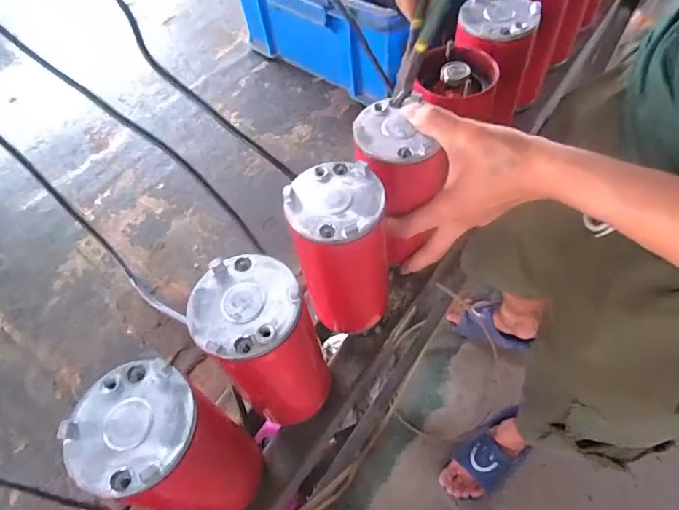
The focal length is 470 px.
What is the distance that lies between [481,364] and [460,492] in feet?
1.20

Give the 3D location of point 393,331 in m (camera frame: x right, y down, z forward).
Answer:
(0.055, 0.078, 0.481)

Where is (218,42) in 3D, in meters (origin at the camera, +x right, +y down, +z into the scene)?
(-0.202, -0.354, 0.785)

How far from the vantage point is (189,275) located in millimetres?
527

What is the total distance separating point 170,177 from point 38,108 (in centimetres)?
28.2

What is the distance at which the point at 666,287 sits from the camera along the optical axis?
0.41m

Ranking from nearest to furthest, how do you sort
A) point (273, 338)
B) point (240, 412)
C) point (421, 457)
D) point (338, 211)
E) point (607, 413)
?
point (273, 338) → point (338, 211) → point (240, 412) → point (607, 413) → point (421, 457)

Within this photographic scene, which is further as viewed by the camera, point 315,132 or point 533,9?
point 315,132

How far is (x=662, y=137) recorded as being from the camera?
37.3cm

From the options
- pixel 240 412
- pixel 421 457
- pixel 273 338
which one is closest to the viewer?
pixel 273 338

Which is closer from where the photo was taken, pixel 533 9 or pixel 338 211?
pixel 338 211

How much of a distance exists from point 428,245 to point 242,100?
397 millimetres

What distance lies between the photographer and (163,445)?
26.4cm

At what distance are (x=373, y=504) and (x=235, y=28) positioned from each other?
1.08m

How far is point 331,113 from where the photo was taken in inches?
26.23

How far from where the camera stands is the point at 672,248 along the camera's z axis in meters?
0.31

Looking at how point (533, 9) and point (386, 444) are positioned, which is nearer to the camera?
point (533, 9)

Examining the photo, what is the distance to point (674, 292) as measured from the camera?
413 millimetres

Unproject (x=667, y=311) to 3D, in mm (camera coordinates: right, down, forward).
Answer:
(291, 50, 418)

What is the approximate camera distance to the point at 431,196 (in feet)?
1.38

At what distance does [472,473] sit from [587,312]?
2.553 feet

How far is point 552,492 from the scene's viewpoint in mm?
1135

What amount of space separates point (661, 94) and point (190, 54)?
665mm
